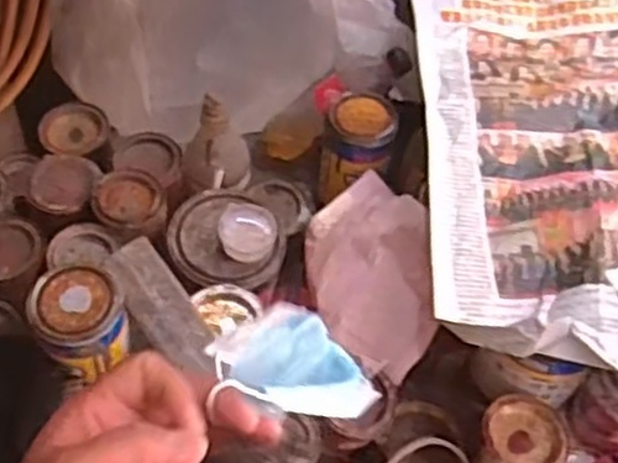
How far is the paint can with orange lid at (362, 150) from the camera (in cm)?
87.4
